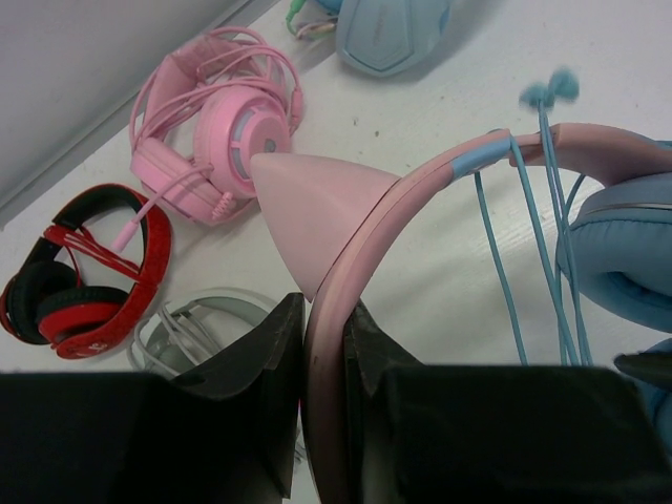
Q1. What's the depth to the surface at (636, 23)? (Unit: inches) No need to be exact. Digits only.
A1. 14

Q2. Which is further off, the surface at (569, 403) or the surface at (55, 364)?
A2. surface at (55, 364)

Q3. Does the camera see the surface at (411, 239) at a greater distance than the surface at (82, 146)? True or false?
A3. false

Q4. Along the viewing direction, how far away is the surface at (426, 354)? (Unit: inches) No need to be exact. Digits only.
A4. 14

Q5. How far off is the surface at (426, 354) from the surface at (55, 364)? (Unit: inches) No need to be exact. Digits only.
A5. 17

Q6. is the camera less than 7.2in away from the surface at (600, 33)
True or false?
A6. false

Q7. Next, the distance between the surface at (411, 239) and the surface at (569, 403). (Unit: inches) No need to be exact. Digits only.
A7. 14

